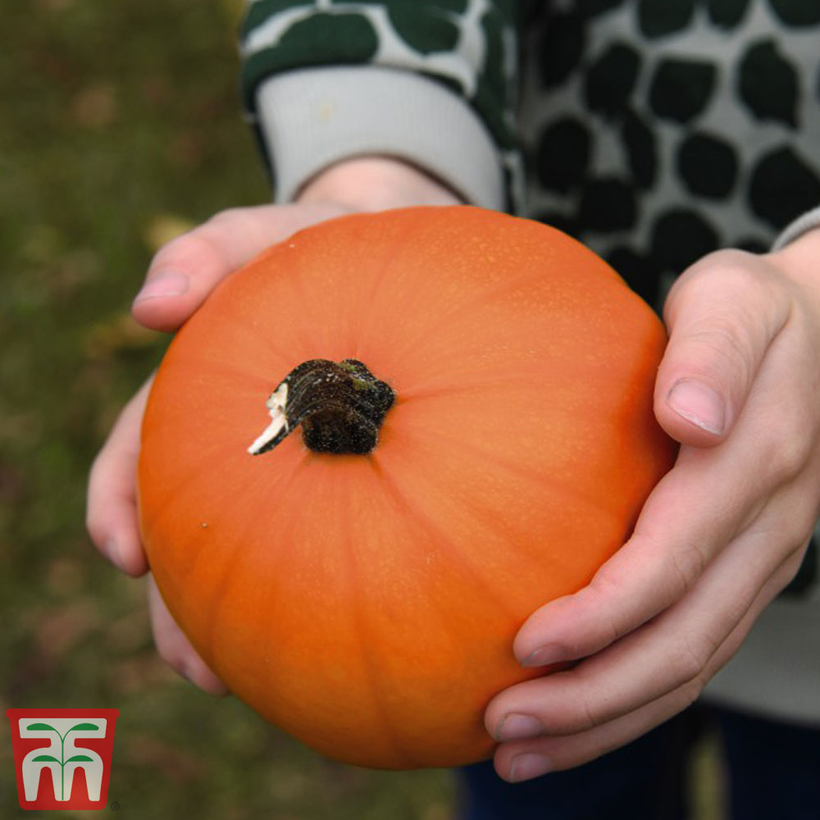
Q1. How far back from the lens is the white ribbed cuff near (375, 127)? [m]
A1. 0.430 meters

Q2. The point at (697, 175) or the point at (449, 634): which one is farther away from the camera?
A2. The point at (697, 175)

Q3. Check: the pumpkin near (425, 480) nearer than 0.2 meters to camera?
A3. No

